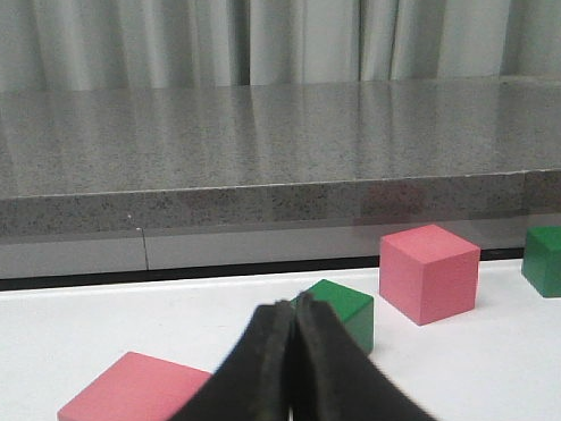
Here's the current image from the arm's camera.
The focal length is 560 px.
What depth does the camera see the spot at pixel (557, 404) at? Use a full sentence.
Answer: The distance from the camera to the spot at pixel (557, 404) is 373 millimeters.
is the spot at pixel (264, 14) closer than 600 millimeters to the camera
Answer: nope
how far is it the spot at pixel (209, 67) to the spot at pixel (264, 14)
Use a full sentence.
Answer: The vector from the spot at pixel (209, 67) to the spot at pixel (264, 14) has a length of 148 millimeters.
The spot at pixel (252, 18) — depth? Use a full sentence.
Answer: The scene depth at the spot at pixel (252, 18) is 1051 millimeters.
